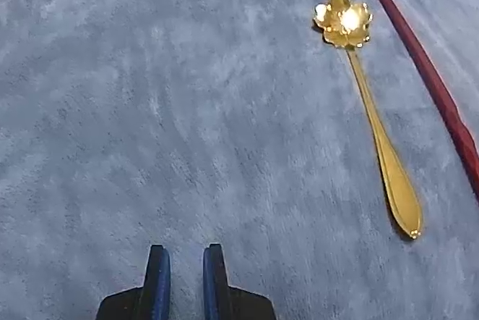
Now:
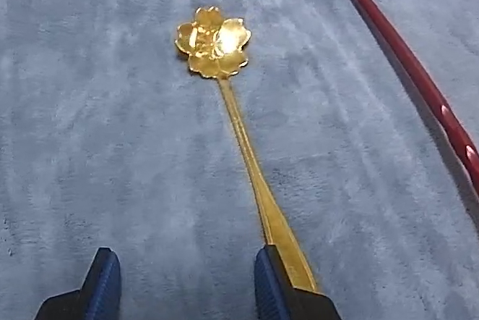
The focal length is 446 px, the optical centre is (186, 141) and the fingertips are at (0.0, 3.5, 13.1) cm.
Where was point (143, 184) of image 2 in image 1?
[296, 124]
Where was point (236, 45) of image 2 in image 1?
[360, 24]
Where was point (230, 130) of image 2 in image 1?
[356, 87]
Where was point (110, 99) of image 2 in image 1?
[258, 61]
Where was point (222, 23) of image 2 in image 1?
[350, 6]
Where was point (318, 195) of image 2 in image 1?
[430, 134]
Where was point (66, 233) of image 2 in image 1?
[237, 161]
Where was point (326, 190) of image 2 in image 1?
[434, 131]
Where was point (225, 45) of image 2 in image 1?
[351, 23]
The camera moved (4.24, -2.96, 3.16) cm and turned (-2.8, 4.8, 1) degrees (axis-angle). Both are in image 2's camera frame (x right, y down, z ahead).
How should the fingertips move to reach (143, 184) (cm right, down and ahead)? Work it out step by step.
Same point in image 1: (296, 124)
Lens distortion: small
Without the rotation = (296, 124) rotated by (2.8, -4.8, -1) degrees = (257, 101)
Parallax in x = 257 - 143 = 114 px
Pixels from centre = 257 - 186 = 71 px
Depth = (focal length × move right - pixels from centre × move ahead) / parallax = (446 × 4.24 - 71 × 3.16) / 114 = (1891.04 - 224.36) / 114 = 1666.68 / 114 = 14.6 cm
Right of the camera = (x - centre x) × depth / focal length = (143 - 186) × 14.6 / 446 = -1.4 cm
Down from the camera = (y - centre y) × depth / focal length = (184 - 141) × 14.6 / 446 = 1.4 cm
Offset = (right, down, depth) - fingertips = (-1.4, 1.4, 14.6) - (0.0, 3.5, 13.1) = (-1.4, -2.1, 1.5) cm
Between the fingers? no
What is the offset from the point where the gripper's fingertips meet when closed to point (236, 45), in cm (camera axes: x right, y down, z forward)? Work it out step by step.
Same point in image 1: (360, 24)
Lens distortion: too large to triangulate
Depth ≈ 16.2 cm
Right of the camera = (x - centre x) × depth / focal length = (236 - 186) × 16.2 / 446 = 1.8 cm
Down from the camera = (y - centre y) × depth / focal length = (45 - 141) × 16.2 / 446 = -3.5 cm
Offset = (right, down, depth) - fingertips = (1.8, -3.5, 16.2) - (0.0, 3.5, 13.1) = (1.8, -7.0, 3.1) cm
Between the fingers? no
